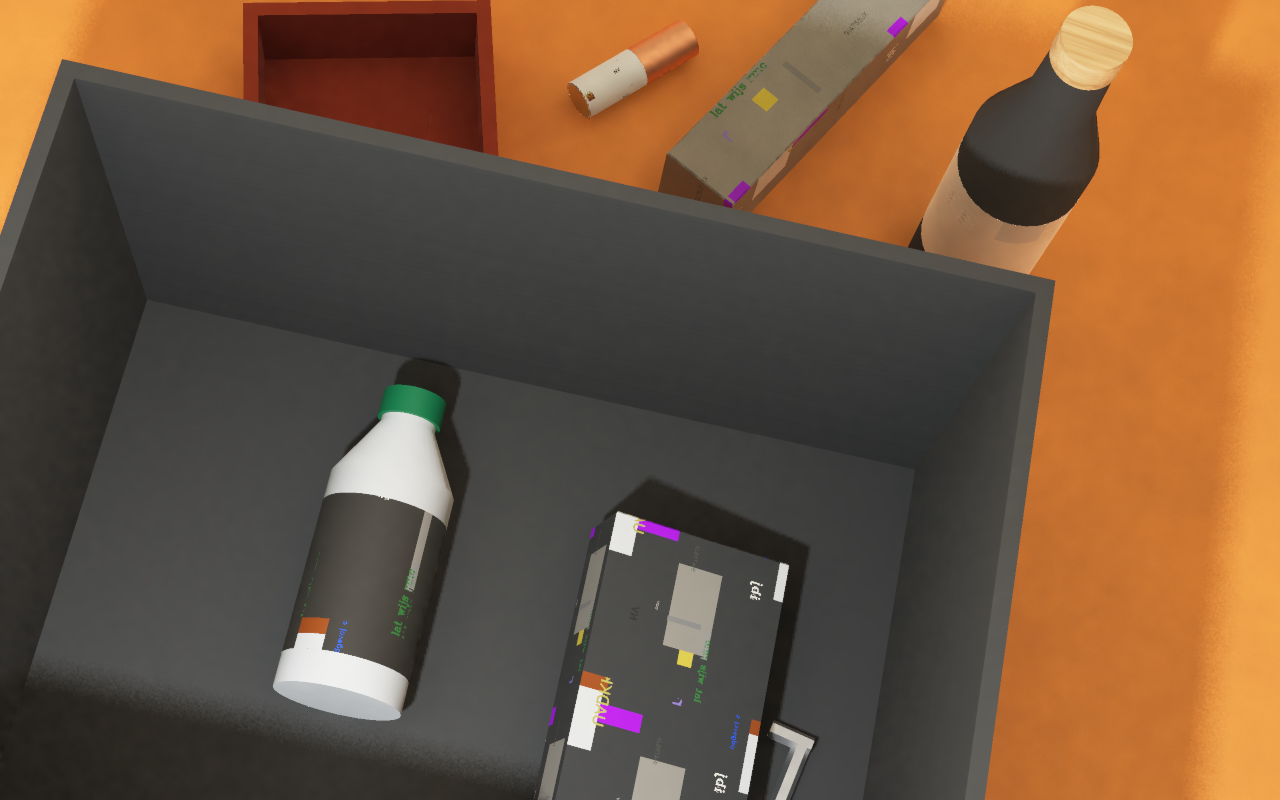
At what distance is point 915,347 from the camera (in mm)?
874

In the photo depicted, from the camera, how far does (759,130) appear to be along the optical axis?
3.338ft

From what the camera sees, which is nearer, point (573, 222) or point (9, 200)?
point (573, 222)

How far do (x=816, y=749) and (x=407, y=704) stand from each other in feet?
0.627

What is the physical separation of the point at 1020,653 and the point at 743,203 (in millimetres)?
259

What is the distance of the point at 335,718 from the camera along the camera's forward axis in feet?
3.070

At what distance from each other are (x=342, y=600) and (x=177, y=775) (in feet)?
0.377

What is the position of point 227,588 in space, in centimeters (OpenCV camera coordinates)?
(-19.2, 8.8, 95.2)

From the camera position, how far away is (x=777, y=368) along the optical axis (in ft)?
3.031

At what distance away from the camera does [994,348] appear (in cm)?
85.9

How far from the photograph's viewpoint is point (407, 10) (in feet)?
3.349

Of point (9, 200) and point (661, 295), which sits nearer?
point (661, 295)

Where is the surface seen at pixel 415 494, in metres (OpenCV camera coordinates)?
(-0.101, 0.043, 0.920)

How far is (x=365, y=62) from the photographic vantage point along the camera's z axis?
105.7 centimetres

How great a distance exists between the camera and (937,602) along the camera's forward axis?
867 mm

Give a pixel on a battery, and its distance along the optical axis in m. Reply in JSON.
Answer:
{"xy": [633, 68], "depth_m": 1.051}

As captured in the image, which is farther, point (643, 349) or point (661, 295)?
point (643, 349)

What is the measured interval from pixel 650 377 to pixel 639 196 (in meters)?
0.176
